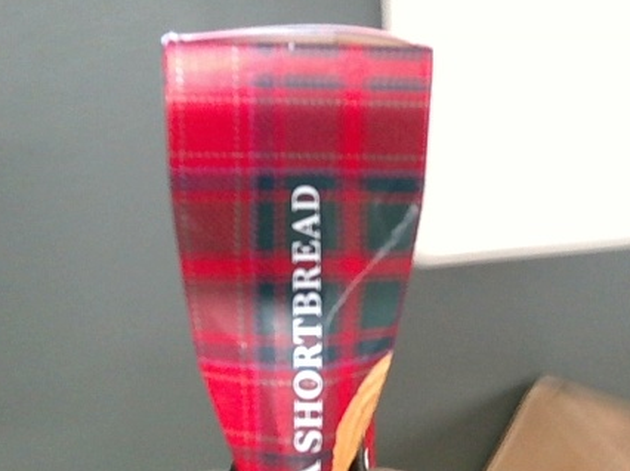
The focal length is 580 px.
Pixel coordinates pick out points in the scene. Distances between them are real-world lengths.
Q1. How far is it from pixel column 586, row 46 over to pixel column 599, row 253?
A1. 18.2cm

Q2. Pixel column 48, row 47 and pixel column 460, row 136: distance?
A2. 32.2cm

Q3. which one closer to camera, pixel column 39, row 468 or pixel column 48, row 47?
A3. pixel column 48, row 47

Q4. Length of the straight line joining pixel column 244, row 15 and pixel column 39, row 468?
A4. 43.7cm

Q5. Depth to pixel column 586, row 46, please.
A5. 45.7cm

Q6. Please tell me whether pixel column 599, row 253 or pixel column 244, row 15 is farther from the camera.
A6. pixel column 599, row 253

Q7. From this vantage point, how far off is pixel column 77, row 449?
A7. 52.4cm

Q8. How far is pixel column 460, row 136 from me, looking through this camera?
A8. 46.9cm

